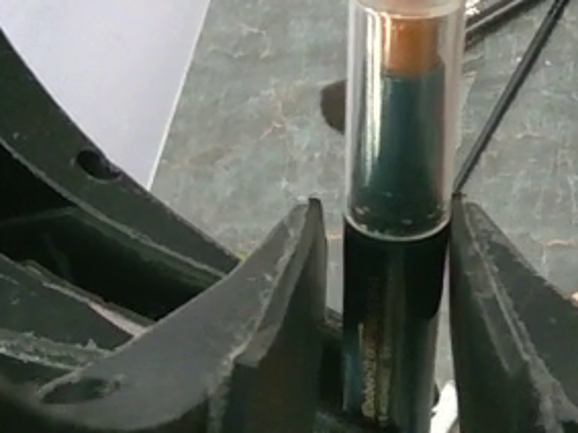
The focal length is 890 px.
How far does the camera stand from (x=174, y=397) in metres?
0.073

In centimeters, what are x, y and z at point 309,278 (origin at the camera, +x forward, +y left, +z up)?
(12.1, -0.3, -0.8)

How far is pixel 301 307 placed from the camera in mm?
111

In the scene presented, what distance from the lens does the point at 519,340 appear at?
3.40 inches

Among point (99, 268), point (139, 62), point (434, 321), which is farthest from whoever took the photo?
point (139, 62)

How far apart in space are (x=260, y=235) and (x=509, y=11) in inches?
9.94

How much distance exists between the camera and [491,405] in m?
0.087

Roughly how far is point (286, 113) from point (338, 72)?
0.061 meters

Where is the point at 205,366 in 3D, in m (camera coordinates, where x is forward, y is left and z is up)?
(0.083, 0.007, -0.013)

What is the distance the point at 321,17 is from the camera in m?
0.637

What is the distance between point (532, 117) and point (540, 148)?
18mm

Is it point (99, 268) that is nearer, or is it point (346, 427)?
point (346, 427)

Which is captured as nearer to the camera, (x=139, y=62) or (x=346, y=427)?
(x=346, y=427)

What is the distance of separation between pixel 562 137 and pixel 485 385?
1.204 ft

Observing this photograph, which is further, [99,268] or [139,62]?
[139,62]

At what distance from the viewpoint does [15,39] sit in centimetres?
78.6

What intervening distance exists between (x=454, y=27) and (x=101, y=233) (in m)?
0.085

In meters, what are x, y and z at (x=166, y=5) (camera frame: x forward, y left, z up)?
(0.848, 0.115, 0.203)

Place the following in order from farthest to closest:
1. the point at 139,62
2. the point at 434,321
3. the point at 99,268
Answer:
the point at 139,62 → the point at 99,268 → the point at 434,321

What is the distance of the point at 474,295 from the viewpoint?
10.3cm

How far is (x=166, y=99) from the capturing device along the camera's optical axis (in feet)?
2.862

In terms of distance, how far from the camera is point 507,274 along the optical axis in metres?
0.106
